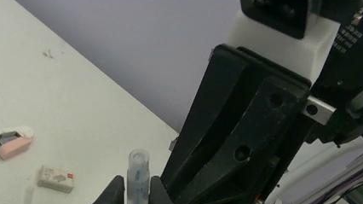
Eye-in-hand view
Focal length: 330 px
How much approach distance remains between the fingertips and the small tan eraser at <57, 178> (millimeters)? Say it as you would aloud.
Answer: two hundred twenty-eight millimetres
What side-to-side motion aligns the claw with the small tan eraser at <57, 178> (millimeters)? Say it as you would aloud.
Answer: left by one hundred thirty-nine millimetres
